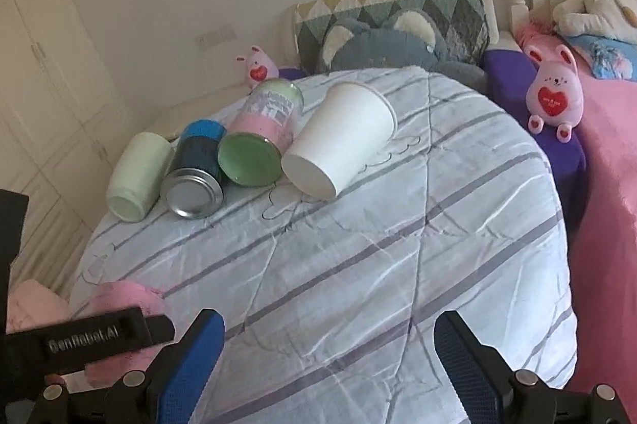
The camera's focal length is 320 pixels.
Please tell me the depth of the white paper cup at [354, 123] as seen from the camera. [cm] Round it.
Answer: approx. 24 cm
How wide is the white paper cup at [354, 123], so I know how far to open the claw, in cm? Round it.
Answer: approx. 6 cm
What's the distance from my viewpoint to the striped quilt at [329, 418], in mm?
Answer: approx. 141 mm
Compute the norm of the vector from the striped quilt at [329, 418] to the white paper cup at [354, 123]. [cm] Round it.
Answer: approx. 21 cm
